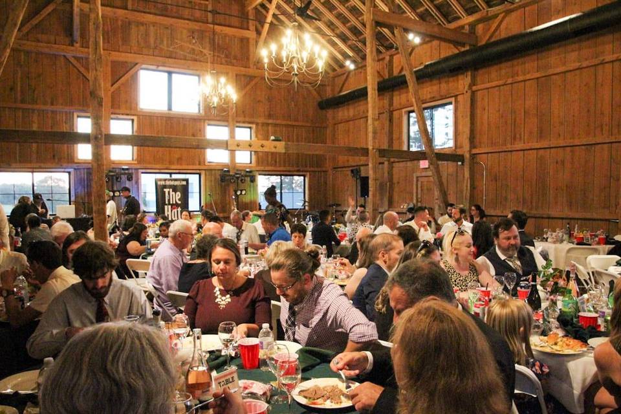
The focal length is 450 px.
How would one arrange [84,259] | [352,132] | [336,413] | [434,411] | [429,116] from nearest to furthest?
[434,411] < [336,413] < [84,259] < [429,116] < [352,132]

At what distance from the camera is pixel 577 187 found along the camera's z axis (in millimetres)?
10242

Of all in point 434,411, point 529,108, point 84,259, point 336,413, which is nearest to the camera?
point 434,411

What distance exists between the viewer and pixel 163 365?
1071 mm

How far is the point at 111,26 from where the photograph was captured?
14.2m

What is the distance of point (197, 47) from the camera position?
15484mm

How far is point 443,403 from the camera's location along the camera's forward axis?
1.16 m

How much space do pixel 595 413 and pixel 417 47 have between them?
13.8 m

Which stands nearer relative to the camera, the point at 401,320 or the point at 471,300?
the point at 401,320

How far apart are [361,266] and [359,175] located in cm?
1211

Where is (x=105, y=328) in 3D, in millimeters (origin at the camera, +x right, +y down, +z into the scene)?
(-484, 287, 1057)

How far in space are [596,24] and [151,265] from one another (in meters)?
9.95

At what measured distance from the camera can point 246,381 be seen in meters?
2.09

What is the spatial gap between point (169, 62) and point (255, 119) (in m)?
3.53

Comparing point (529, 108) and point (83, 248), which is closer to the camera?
point (83, 248)

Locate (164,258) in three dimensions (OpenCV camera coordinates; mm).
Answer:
(-1511, 533, 4633)

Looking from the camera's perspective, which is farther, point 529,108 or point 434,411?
point 529,108

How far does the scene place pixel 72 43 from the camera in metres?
13.7

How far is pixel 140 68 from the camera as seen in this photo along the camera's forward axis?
14773 mm

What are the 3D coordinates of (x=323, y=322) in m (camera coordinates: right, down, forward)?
(0.08, 0.70, 2.72)

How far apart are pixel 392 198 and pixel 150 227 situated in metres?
8.09

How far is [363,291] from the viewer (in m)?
3.42

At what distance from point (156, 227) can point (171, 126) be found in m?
5.41
